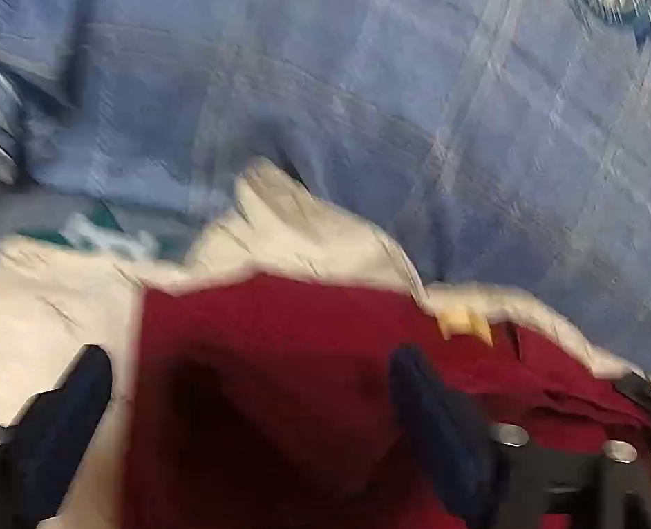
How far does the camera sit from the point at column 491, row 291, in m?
0.315 m
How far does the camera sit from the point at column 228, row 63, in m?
0.217 m
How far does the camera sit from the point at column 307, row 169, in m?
0.250 m
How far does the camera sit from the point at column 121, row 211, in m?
0.256 m
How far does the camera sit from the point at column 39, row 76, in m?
0.182 m
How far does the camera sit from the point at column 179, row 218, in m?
0.268 m
